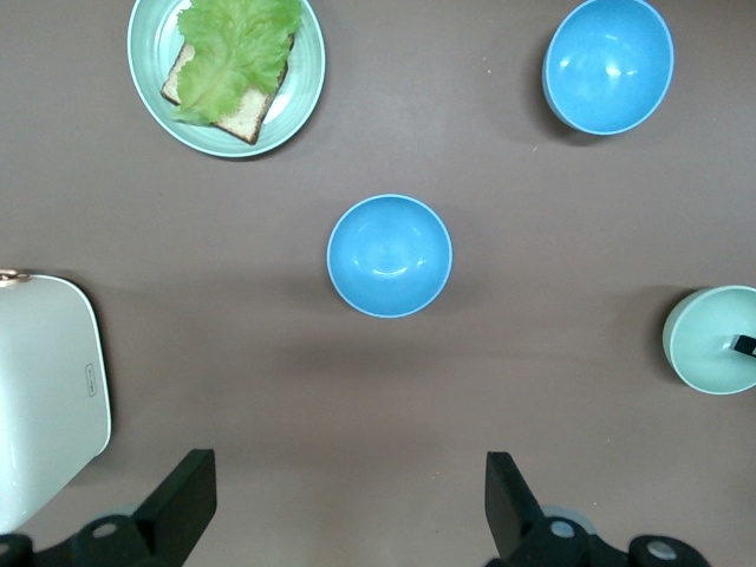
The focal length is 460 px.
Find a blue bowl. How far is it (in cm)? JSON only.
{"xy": [390, 245], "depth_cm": 53.3}
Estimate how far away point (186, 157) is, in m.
0.510
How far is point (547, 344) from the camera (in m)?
0.580
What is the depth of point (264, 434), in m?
0.584
